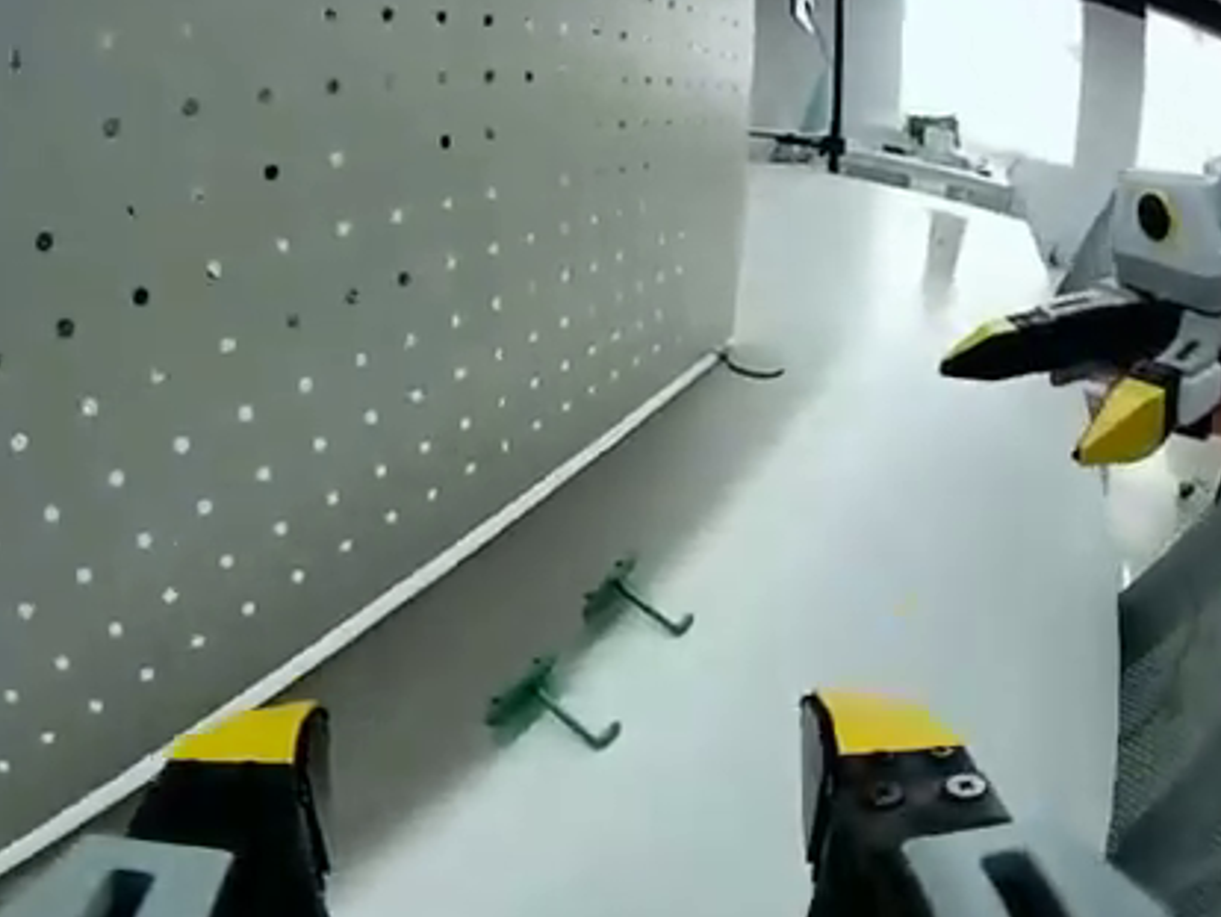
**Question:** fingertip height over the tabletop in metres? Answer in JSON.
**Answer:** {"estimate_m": 0.120}

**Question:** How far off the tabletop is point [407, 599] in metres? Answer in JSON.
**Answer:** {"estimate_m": 0.000}

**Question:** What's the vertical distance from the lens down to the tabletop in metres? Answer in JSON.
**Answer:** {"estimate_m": 0.226}

